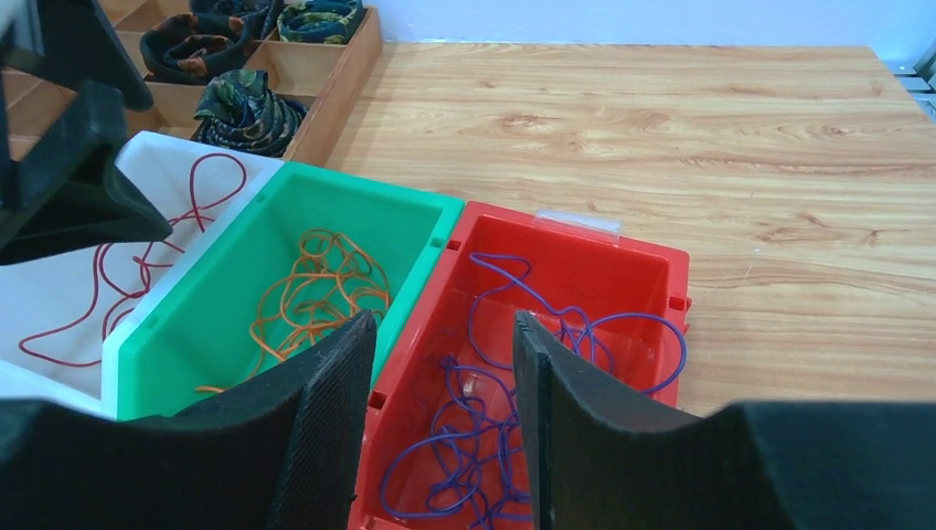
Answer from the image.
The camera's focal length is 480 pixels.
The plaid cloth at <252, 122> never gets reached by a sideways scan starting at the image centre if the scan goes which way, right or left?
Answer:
right
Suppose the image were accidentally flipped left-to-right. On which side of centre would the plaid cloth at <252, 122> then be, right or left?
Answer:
right
